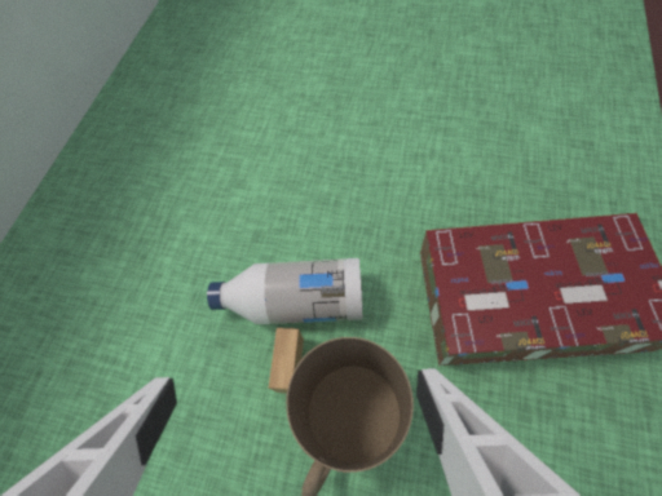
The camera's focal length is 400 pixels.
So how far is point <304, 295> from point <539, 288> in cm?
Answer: 21.9 cm
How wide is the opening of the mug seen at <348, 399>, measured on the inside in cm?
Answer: 8.7 cm
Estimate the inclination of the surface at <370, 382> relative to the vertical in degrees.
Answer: 90°
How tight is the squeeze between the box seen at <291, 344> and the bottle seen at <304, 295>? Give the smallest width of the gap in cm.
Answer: 0.7 cm
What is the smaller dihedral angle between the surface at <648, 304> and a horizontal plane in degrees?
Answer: 0°
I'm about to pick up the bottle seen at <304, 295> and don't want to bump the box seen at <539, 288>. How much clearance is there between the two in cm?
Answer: 7.0 cm
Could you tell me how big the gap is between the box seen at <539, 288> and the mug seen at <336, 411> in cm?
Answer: 5.1 cm
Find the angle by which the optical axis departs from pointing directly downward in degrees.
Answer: 27°
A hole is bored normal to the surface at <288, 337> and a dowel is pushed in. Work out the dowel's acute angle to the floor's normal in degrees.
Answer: 0°
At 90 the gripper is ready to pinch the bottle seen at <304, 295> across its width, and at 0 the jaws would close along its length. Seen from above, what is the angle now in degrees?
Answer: 0°
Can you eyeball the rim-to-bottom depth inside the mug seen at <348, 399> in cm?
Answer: 11.7 cm
